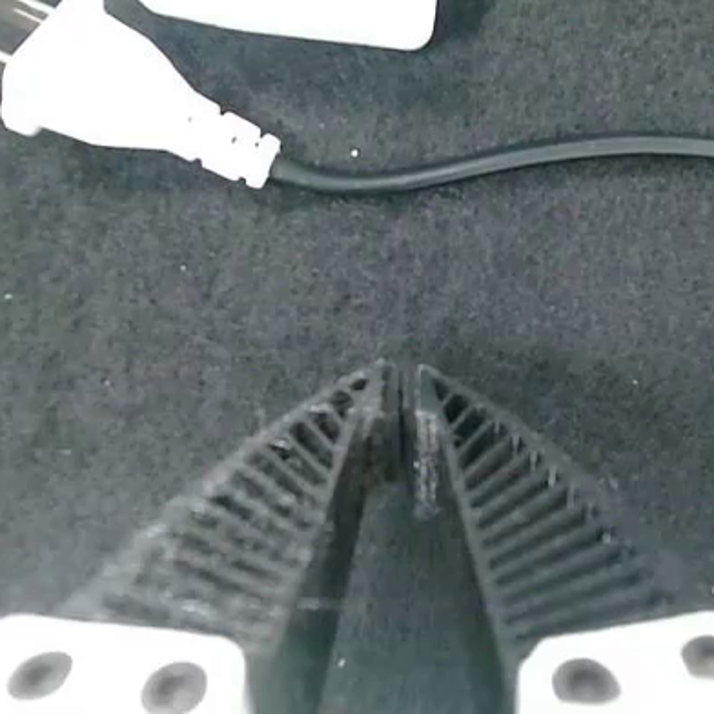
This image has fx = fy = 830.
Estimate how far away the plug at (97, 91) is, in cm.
13.1
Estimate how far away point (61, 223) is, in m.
0.13
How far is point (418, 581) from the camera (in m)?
0.13
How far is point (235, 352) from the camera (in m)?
0.13
